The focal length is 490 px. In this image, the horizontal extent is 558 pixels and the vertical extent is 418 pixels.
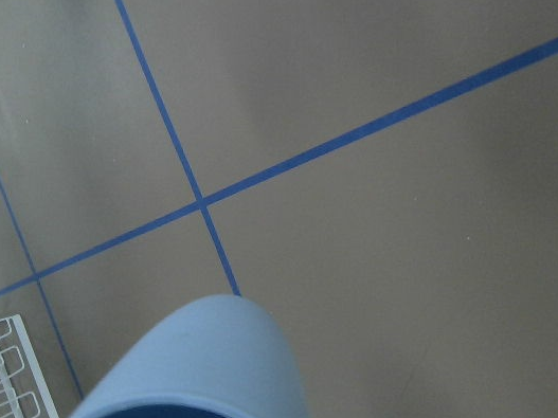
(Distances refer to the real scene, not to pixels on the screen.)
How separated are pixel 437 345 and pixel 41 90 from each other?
590 mm

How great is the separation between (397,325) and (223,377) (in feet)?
1.156

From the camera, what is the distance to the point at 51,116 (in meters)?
0.662

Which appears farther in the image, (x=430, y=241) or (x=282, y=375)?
(x=430, y=241)

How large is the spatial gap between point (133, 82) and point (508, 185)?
0.412 m

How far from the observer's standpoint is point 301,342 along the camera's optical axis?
513mm

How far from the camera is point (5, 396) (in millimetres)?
934

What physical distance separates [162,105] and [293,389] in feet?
1.503

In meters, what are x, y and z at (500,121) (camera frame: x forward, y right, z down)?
(0.366, 0.164, -0.065)

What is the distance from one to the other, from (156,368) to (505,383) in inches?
14.64

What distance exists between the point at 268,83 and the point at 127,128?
212 millimetres

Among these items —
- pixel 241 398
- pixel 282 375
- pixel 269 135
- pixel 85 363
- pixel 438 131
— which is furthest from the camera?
pixel 85 363

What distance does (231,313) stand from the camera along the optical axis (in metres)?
0.164

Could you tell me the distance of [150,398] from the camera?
11.2cm

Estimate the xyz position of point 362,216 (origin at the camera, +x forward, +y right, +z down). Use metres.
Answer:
(0.443, 0.075, 0.007)

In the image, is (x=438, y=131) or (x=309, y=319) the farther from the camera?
(x=309, y=319)

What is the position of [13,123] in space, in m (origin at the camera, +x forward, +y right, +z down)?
(0.717, -0.398, -0.128)

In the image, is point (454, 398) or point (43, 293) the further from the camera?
point (43, 293)

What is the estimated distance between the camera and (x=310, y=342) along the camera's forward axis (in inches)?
19.95

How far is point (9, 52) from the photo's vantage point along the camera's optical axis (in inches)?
26.98

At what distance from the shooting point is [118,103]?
584 millimetres

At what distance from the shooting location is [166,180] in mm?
568

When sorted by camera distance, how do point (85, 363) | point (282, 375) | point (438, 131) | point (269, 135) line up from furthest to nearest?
point (85, 363) → point (269, 135) → point (438, 131) → point (282, 375)
